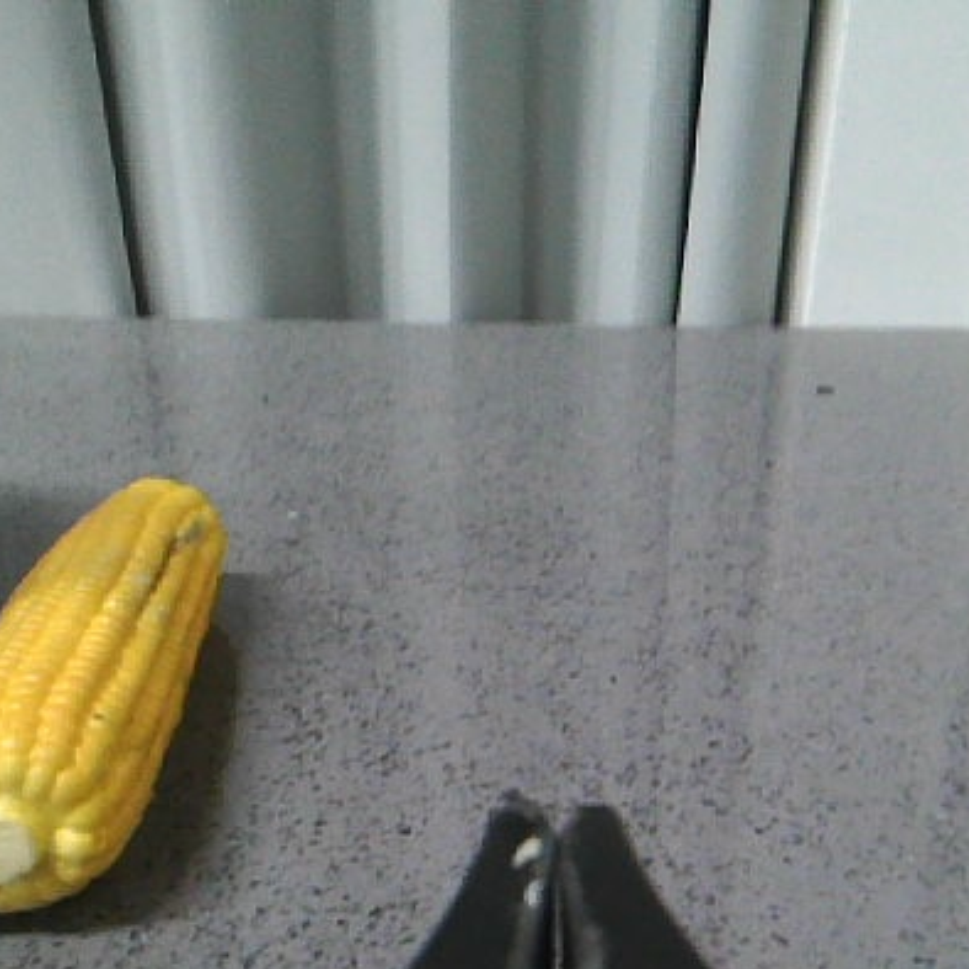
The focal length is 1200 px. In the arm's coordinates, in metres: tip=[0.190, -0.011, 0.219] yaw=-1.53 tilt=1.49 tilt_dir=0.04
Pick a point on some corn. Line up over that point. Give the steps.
Corn: at (33, 763)
Going straight down, the gripper lands: below the picture
Error right in the picture ≈ -0.101 m
Error up in the picture ≈ 0.108 m
Picture right, in the arm's axes = (cos(yaw), sin(yaw)) = (cos(-1.53), sin(-1.53)) = (0.041, -0.999)
Picture up, in the arm's axes = (-sin(yaw), cos(yaw)) = (0.999, 0.041)
Move = error right × picture right + error up × picture up = -0.101 × (0.041, -0.999) + 0.108 × (0.999, 0.041) = (0.104, 0.105) m
New position = tip + move = (0.190, -0.011) + (0.104, 0.105) = (0.294, 0.094) m
Length of the move = √(0.104² + 0.105²) = 0.148 m
Already lined up (within 0.02 m)? 0.148 ≥ 0.02, so no
